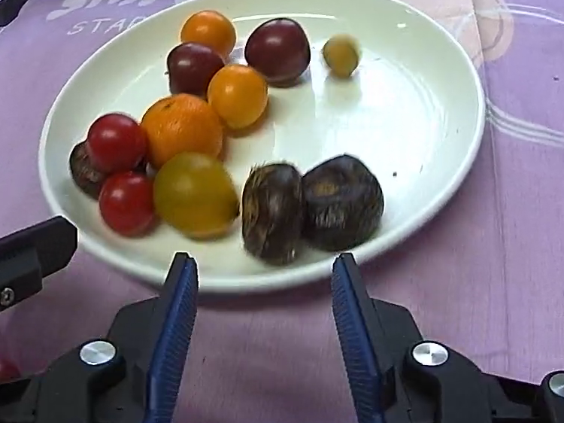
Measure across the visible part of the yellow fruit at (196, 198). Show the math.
Physical span ≈ 3.8 cm
Edges: (196, 153), (196, 238)
Apparent span = 238 − 153 = 85 px
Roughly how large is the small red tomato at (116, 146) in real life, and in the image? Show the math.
Physical span ≈ 2.8 cm
Edges: (111, 114), (121, 171)
Apparent span = √((121 − 111)² + (171 − 114)²) = 58 px
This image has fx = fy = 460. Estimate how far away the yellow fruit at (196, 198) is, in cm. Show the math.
Distance from the camera = focal length × physical span / apparent span = 460 × 3.8 / 85 = 20.6 cm
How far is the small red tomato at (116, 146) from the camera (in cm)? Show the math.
Distance from the camera = focal length × physical span / apparent span = 460 × 2.8 / 58 = 22.2 cm
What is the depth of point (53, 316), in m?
0.204
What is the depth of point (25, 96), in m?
0.342
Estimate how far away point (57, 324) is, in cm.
20.1
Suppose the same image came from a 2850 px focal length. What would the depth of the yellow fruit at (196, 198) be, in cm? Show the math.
Distance from the camera = focal length × physical span / apparent span = 2850 × 3.8 / 85 = 127.4 cm
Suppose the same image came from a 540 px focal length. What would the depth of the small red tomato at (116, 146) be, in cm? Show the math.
Distance from the camera = focal length × physical span / apparent span = 540 × 2.8 / 58 = 26.1 cm
